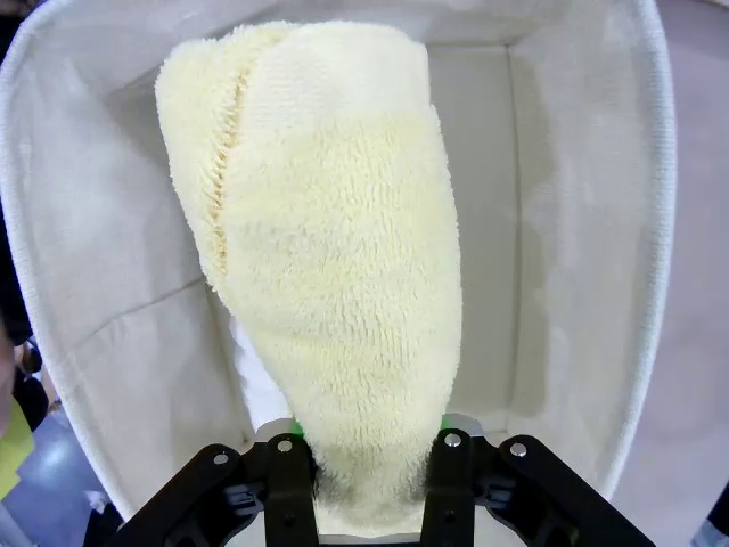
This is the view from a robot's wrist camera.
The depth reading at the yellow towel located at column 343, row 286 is 9.2 centimeters.
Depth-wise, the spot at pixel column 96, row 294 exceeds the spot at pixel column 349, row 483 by 5.0 centimeters.
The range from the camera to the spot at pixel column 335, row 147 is 8.5 centimeters.
